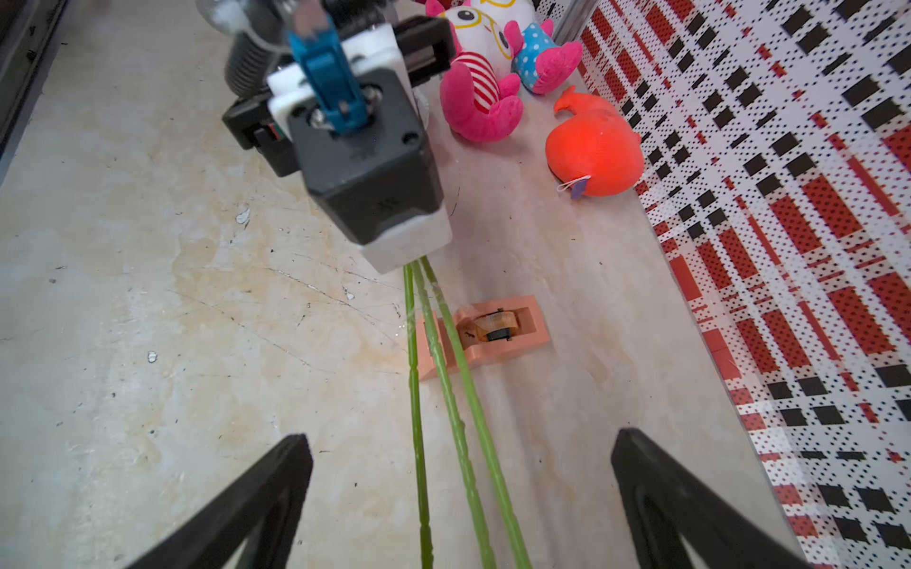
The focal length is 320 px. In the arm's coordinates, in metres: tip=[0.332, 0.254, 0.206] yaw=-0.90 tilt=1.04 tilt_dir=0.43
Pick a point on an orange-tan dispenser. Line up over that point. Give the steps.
Orange-tan dispenser: pixel (526, 329)
Spot straight below the gripper: (366, 471)
Error right in the picture ≈ 0.122 m
Error up in the picture ≈ 0.109 m
Picture right, in the arm's axes = (cos(yaw), sin(yaw)) = (cos(-0.90), sin(-0.90)) = (0.622, -0.783)
Picture up, in the arm's axes = (-sin(yaw), cos(yaw)) = (0.783, 0.622)
Move = error right × picture right + error up × picture up = 0.122 × (0.622, -0.783) + 0.109 × (0.783, 0.622) = (0.161, -0.028) m
New position = tip + move = (0.332, 0.254) + (0.161, -0.028) = (0.493, 0.226) m
Length of the move = √(0.161² + (-0.028)²) = 0.163 m
Already lined up (within 0.02 m)? 0.163 ≥ 0.02, so no
